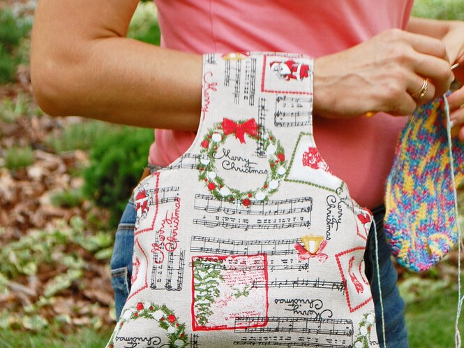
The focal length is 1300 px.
In this image, is the multicolored yarn narrower than 0.45 feet?
Answer:
yes
If you measured straight from the multicolored yarn located at (425, 188) to the fabric project bag located at (250, 235) with a ruler, what would you get, in feet?
Answer:
1
